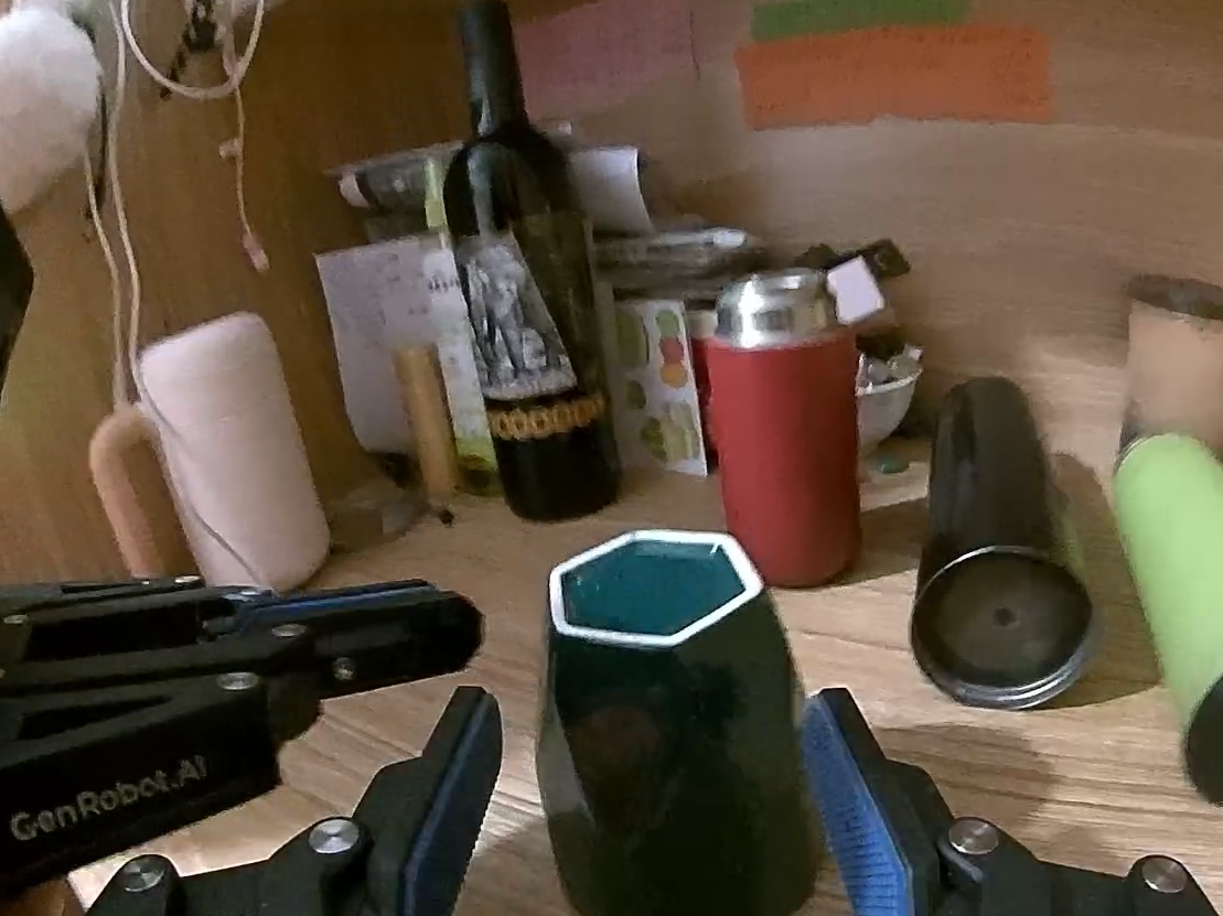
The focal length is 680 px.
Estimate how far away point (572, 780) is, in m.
0.14
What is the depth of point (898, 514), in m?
0.34
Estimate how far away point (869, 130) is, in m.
0.37
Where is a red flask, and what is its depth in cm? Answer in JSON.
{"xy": [780, 349], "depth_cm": 24.2}
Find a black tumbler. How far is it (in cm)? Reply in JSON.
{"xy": [1000, 613], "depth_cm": 19.6}
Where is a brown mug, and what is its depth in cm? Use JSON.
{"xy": [1202, 379], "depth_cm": 26.2}
